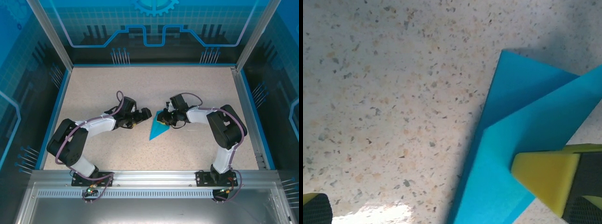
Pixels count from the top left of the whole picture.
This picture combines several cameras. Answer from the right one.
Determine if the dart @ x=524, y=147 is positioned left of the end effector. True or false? False
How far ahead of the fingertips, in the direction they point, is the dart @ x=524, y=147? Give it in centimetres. 7.3cm forward.
